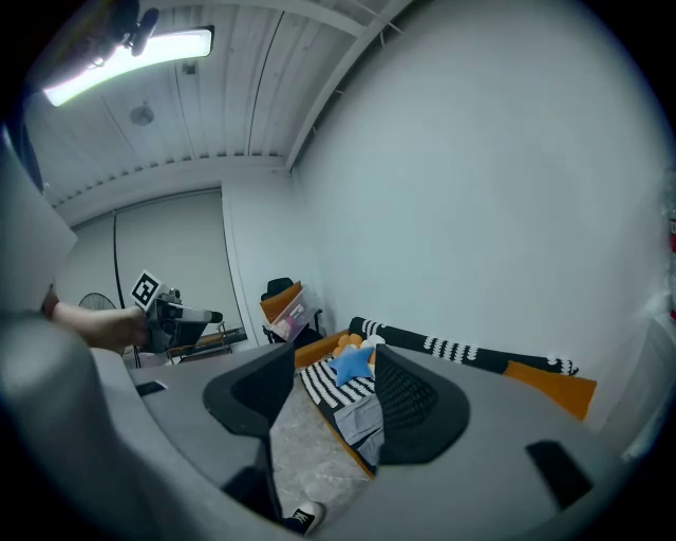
how much further back is the surface at (358,163) compared to the surface at (389,165)
A) 13.2 cm
B) 22.8 cm
C) 7.6 cm
B
I'd like to know the distance between the surface at (308,339) and the shorts near (364,414).
A) 78.1 cm
B) 111.5 cm
B
Tell me if the surface at (273,245) is beyond 100 cm from the camera.
A) No
B) Yes
B
What's the z-distance of the surface at (475,198) from the camera?
A) 120.7 cm
B) 26.4 cm
C) 12.3 cm
D) 56.4 cm
D
Next, the distance between the surface at (419,318) and the surface at (475,198).
A) 47.2 cm
B) 76.3 cm
B
What depth would a depth sensor at the camera report for the shorts near (364,414)?
A) 68.7 cm
B) 15.6 cm
C) 32.8 cm
A
Quick one: the surface at (461,266) or the surface at (419,318), which is farther out from the camera?
A) the surface at (461,266)
B) the surface at (419,318)
B
